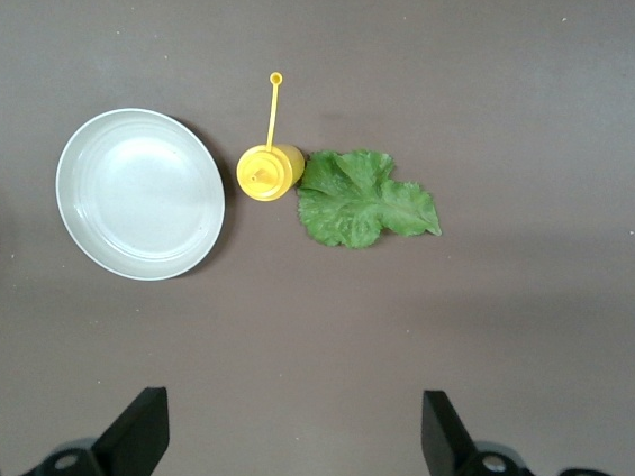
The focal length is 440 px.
**need distance the spot at pixel (251, 171) to the spot at pixel (230, 247)
Measure in centimetres. Roughly is fine. Number only.**
19

**So how far away from us is the spot at pixel (320, 455) in this picture (centimetres)? Roughly is fine. Number only.**
59

**What is the range offset of the spot at pixel (1, 173) behind the spot at pixel (251, 171) (centimetres)? Roughly is fine. Number only.**
18

**please estimate depth for the spot at pixel (395, 159)
Measure in centimetres. Roughly is fine. Number only.**
49

**For this image, determine the depth of the spot at pixel (400, 15). Measure in centimetres. Roughly is fine. Number only.**
46

**Can you estimate how far the spot at pixel (400, 15) is from the spot at pixel (230, 312) (centimetres)? Roughly is fine. Number only.**
40

**Is it more than 20 centimeters from the camera to the spot at pixel (230, 312)?**
yep

**Camera-to-spot at pixel (230, 247) range (centimetres)? Roughly is fine. Number only.**
53

